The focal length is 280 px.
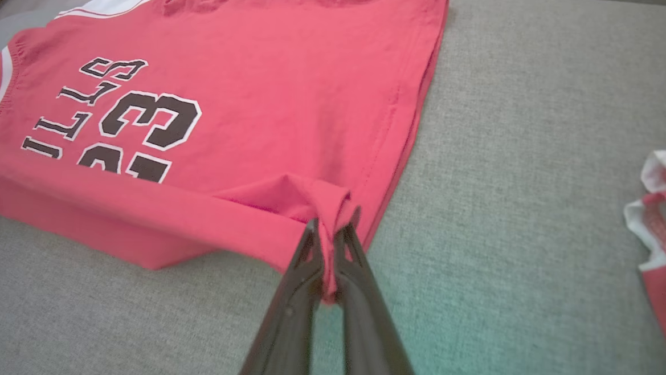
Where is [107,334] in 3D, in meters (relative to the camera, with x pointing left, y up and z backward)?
(0.121, -0.079, -0.139)

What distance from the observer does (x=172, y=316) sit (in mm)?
137

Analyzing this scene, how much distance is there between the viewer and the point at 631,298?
0.371 feet

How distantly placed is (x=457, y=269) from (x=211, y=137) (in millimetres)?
157

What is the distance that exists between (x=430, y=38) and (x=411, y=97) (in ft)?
0.182

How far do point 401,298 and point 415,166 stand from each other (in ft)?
0.223

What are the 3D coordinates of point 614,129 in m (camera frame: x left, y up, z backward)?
(-0.148, 0.031, -0.147)

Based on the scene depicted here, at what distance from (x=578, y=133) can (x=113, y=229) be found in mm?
260

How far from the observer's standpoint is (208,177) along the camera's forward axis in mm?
162

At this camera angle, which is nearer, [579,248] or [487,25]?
[579,248]

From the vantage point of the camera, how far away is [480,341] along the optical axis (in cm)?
11.4

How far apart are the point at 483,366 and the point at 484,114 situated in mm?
126

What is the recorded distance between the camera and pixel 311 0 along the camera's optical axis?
0.238 meters

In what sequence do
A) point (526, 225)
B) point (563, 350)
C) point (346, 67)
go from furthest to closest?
point (346, 67) > point (526, 225) > point (563, 350)

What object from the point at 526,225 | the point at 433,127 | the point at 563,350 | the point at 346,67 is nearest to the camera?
the point at 563,350

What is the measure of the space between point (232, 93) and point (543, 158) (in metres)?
0.189

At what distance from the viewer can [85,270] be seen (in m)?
0.156

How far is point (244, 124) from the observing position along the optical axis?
178mm

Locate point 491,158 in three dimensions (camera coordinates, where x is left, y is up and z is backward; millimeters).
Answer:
(-82, 15, -147)

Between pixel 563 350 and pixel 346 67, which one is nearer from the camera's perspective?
pixel 563 350

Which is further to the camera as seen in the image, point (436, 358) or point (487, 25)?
point (487, 25)

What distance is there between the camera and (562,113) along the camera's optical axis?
155mm

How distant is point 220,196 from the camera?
0.473 ft
